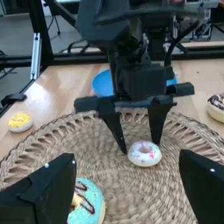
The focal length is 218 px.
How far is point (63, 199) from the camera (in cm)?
8.2
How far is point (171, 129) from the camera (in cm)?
37.5
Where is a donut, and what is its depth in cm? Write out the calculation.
Location: (145, 155)
Edge pixels: (128, 151), (161, 156)
Apparent size = sqrt((161 - 128)^2 + (156 - 151)^2) = 33 px
True size ≈ 4.7 cm
Distance from the camera = focal length * true size / apparent size = 218 * 4.7 / 33 = 31.0 cm
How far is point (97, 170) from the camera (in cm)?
31.1
